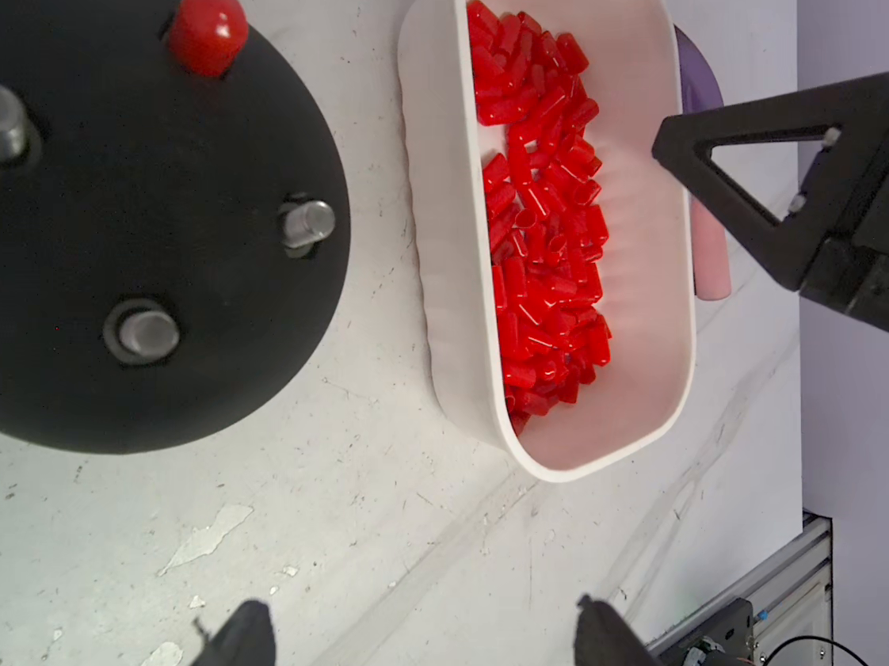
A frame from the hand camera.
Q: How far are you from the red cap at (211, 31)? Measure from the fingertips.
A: around 11.1 centimetres
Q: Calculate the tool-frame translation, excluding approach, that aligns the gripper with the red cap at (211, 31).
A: left by 4.2 centimetres; up by 9.0 centimetres
